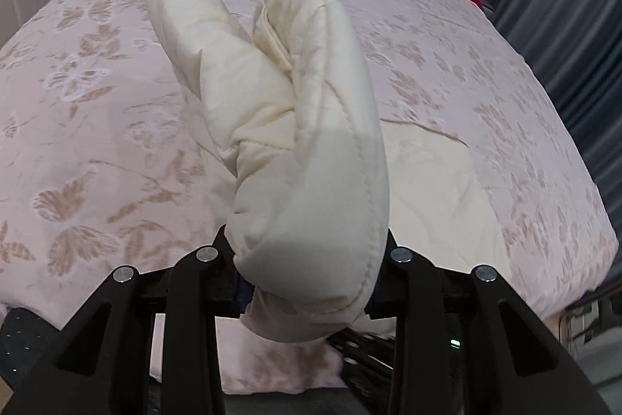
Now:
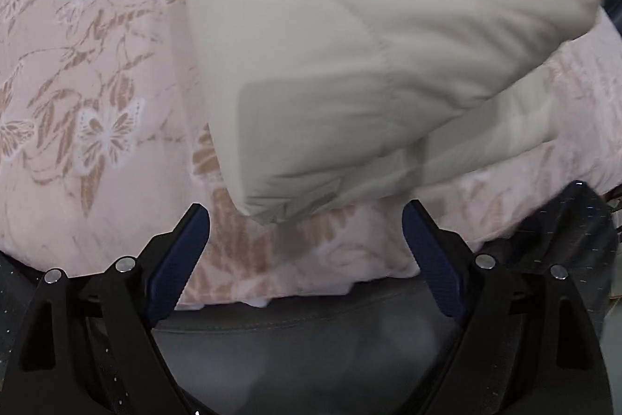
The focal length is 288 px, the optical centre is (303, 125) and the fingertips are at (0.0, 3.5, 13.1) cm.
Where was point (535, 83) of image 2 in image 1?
[497, 249]
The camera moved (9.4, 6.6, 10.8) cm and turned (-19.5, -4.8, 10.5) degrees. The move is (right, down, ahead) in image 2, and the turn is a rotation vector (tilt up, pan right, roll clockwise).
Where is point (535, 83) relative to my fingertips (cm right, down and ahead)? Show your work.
Match in image 1: (497, 249)
Lens distortion: too large to triangulate
Depth by eye ~ 18.2 cm
Right of the camera ~ 19.4 cm
Down from the camera ~ -3.5 cm
From the fingertips = (right, down, depth) - fingertips = (19.4, -3.5, 18.2) - (0.0, 3.5, 13.1) = (19.4, -7.0, 5.1) cm
Between the fingers? no
